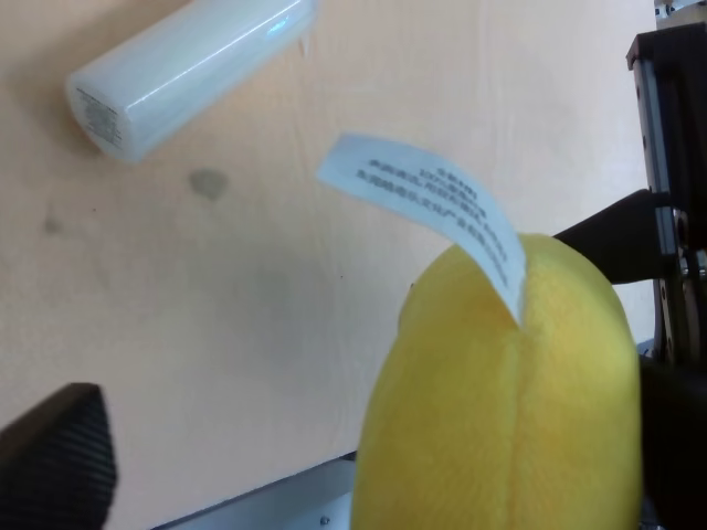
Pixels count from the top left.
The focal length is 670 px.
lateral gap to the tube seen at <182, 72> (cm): 8.4 to the left
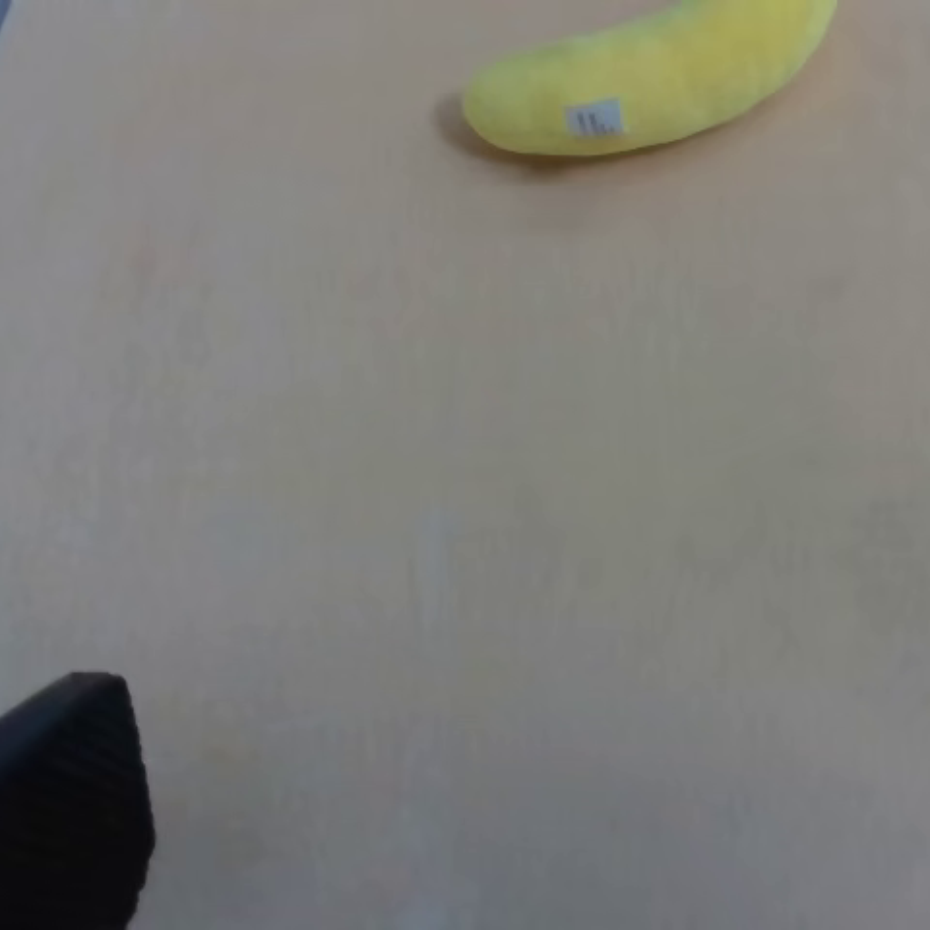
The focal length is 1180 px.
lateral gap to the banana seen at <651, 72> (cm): 2.3 to the right
